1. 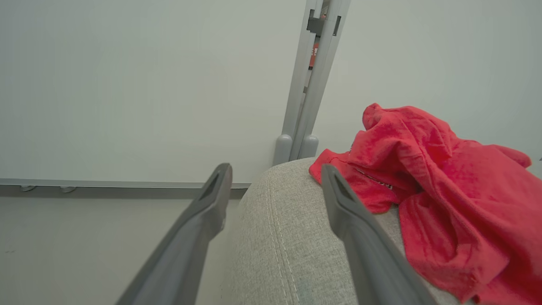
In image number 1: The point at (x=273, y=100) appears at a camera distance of 454 mm.
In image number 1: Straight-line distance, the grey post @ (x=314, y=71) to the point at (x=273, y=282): 381 mm.
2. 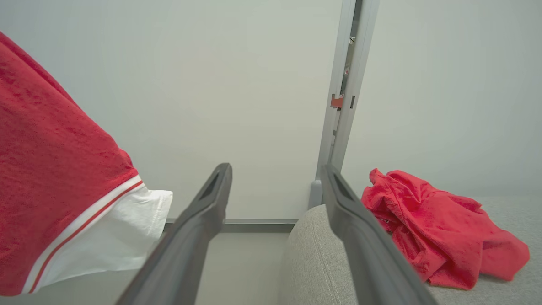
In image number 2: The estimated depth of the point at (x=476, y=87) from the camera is 567 mm.
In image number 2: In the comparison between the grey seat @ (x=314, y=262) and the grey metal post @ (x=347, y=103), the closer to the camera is the grey seat.
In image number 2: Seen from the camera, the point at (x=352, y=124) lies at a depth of 592 mm.
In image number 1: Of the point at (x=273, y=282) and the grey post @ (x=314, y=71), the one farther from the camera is the grey post @ (x=314, y=71).
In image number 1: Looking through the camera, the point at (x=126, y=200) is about 554 mm away.
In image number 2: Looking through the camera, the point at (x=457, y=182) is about 659 mm away.
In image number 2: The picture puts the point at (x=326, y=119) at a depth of 589 mm.
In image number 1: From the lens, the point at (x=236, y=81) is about 425 mm away.
